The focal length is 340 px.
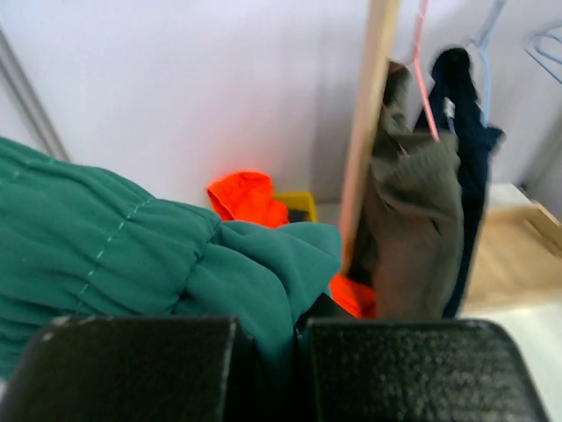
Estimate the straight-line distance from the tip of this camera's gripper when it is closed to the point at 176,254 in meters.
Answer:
0.057

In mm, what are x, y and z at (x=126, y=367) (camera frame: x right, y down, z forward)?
(-15, 15, 31)

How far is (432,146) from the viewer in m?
0.329

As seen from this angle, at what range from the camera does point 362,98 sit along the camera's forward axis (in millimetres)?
454

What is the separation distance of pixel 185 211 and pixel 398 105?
0.413 meters

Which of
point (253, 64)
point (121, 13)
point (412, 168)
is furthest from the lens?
point (253, 64)

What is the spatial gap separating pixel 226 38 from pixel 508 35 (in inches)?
22.17

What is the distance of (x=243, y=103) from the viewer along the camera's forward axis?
2.273 feet

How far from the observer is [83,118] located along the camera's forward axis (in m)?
0.666

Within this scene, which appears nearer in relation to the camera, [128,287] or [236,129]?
[128,287]

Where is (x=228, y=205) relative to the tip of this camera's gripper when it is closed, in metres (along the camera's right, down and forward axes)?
(-0.116, -0.026, 0.597)

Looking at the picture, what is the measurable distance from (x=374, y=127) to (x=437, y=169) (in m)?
0.163

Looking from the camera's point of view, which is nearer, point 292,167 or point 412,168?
point 412,168

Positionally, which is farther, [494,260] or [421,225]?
[494,260]

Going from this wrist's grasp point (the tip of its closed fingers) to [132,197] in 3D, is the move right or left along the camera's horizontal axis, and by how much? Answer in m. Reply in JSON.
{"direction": "left", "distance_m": 0.048}

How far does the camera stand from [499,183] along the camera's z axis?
97.7cm

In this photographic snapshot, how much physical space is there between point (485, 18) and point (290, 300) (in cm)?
78.8

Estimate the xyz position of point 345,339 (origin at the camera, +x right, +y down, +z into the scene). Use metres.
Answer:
(0.006, 0.013, 0.033)

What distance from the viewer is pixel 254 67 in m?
0.648

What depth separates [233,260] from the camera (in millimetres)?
103

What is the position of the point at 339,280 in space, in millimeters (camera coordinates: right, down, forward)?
(107, 136, 650)

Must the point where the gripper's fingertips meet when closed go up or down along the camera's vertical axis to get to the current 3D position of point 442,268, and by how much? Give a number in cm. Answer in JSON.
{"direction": "down", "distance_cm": 4.2}

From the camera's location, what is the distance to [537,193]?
3.157 ft

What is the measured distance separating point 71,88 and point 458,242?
67.9 centimetres

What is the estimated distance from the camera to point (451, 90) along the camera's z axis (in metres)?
0.528

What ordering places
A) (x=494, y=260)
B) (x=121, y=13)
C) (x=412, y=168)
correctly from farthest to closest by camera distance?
(x=494, y=260) > (x=121, y=13) > (x=412, y=168)

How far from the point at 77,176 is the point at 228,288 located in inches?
2.51
